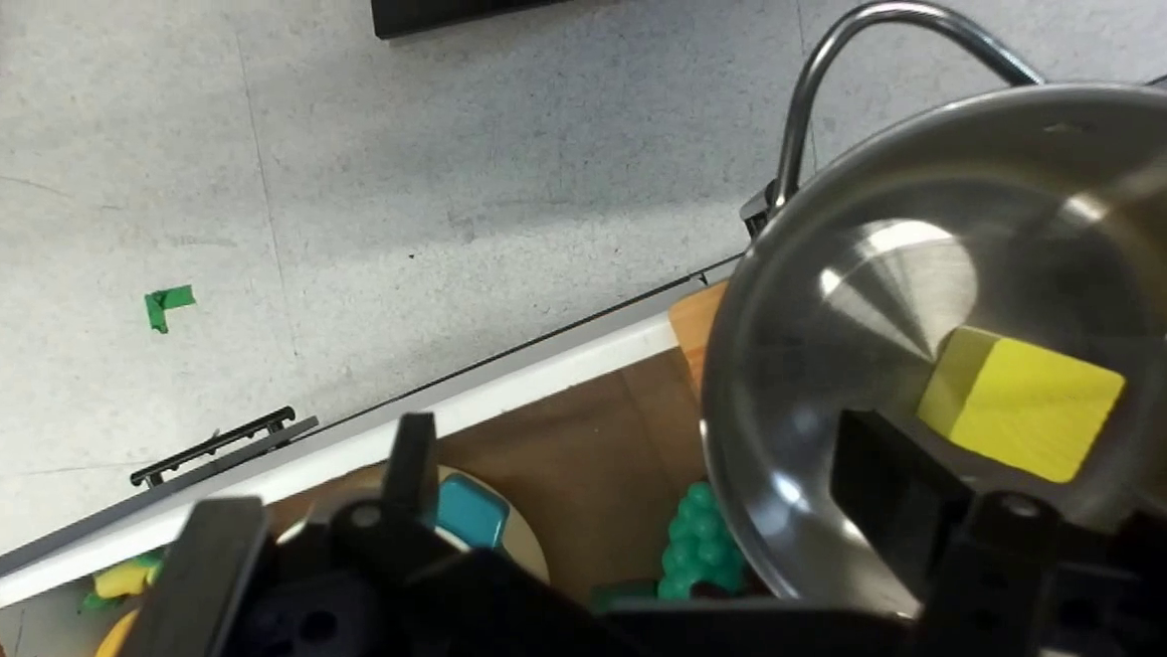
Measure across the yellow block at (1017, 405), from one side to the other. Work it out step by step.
Physical size ≈ 3.4 cm
Opposite edges: (997, 462), (1039, 345)
Size in pixels = √((1039 - 997)² + (462 - 345)²) = 124 px
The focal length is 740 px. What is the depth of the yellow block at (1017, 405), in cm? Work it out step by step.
Depth = focal length · physical size / size in pixels = 740 · 3.4 / 124 = 20.3 cm
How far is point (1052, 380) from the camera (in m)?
0.194
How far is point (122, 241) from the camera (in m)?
0.965
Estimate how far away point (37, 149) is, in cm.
97.3
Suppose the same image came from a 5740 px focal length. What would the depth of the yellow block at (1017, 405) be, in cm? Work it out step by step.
Depth = focal length · physical size / size in pixels = 5740 · 3.4 / 124 = 157.4 cm
